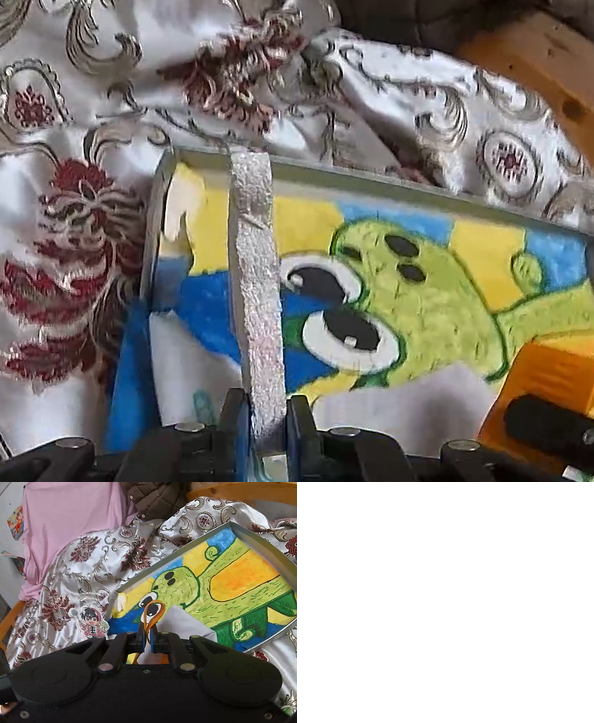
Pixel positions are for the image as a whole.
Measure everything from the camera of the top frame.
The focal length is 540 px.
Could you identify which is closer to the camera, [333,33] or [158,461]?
[158,461]

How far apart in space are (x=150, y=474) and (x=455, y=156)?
0.494 m

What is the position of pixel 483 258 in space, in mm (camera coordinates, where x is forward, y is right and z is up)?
(384, 138, -12)

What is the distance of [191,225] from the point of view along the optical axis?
0.309 m

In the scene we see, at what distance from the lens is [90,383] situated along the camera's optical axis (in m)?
0.217

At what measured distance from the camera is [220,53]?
17.51 inches

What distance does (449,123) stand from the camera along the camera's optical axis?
0.532m

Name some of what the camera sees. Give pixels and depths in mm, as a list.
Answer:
- green cartoon creature (415,300): 332 mm
- silver glitter strap (257,271): 139 mm

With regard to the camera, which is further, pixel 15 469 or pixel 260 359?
pixel 260 359

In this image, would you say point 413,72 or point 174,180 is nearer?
point 174,180

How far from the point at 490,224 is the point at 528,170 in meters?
0.134

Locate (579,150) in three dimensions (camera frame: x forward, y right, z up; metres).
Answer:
(0.541, 0.313, 0.104)

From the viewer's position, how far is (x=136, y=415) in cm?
17.8

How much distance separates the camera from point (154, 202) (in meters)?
0.293

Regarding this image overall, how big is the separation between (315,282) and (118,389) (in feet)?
0.511

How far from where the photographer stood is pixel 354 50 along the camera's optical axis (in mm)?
607

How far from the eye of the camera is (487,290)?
362 millimetres

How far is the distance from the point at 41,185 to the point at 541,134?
468 mm
